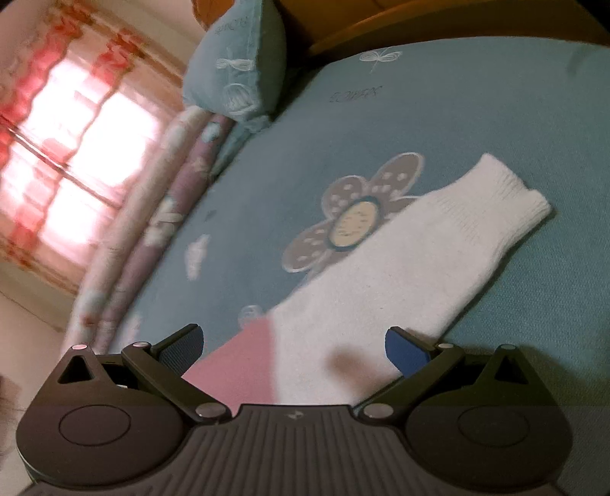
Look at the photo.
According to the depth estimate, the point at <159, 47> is 153.0 centimeters from the camera.
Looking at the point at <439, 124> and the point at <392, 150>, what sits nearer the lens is the point at <439, 124>.
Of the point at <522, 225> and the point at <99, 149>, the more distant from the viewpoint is the point at <99, 149>.
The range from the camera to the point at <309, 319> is 20.5 centimeters.
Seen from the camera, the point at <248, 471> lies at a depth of 3.7 centimeters.
